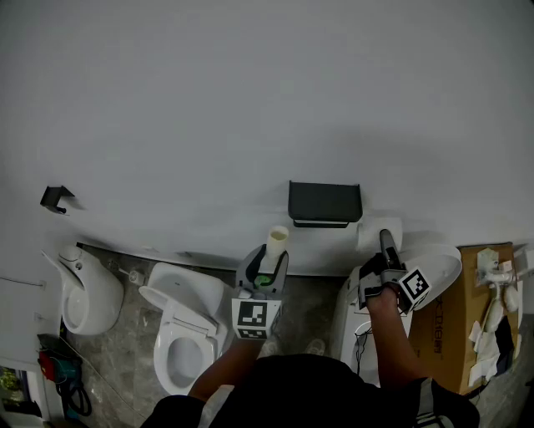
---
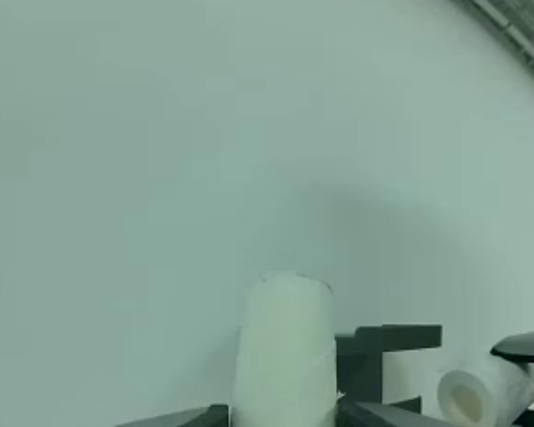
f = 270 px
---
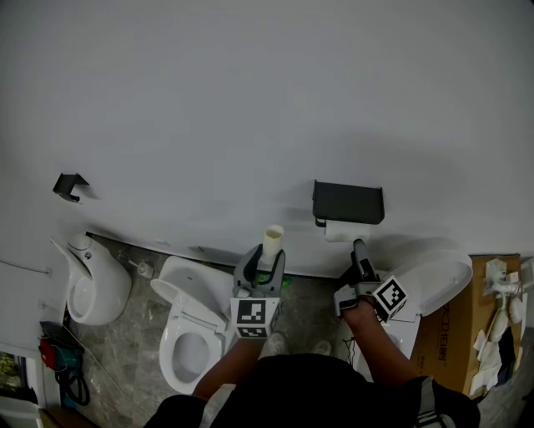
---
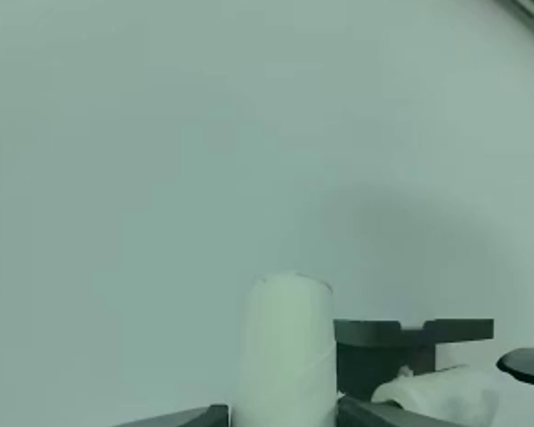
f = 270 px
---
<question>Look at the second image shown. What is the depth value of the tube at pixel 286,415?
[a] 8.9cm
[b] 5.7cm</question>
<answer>[a] 8.9cm</answer>
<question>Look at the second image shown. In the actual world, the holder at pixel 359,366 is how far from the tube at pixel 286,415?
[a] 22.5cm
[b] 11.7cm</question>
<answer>[a] 22.5cm</answer>
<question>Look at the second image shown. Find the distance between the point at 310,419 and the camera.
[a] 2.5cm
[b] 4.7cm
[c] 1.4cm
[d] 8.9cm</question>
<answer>[d] 8.9cm</answer>
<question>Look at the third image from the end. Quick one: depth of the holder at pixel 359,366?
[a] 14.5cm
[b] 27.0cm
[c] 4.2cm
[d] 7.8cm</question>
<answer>[b] 27.0cm</answer>
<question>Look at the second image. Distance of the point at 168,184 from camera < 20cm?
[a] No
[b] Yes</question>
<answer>[a] No</answer>
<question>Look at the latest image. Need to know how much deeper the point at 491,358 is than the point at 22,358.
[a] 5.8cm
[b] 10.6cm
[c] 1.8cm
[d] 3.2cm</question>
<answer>[b] 10.6cm</answer>
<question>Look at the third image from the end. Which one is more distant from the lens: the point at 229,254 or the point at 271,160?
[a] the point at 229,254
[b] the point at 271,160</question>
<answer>[b] the point at 271,160</answer>
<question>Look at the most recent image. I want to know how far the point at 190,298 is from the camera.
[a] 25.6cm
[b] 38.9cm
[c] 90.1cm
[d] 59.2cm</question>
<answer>[a] 25.6cm</answer>
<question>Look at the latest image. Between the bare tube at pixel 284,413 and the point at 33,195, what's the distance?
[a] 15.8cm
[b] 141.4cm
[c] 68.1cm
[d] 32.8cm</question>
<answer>[d] 32.8cm</answer>
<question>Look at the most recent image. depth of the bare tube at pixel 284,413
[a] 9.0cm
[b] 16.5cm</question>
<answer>[a] 9.0cm</answer>
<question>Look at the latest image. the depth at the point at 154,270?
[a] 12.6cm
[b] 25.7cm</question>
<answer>[b] 25.7cm</answer>
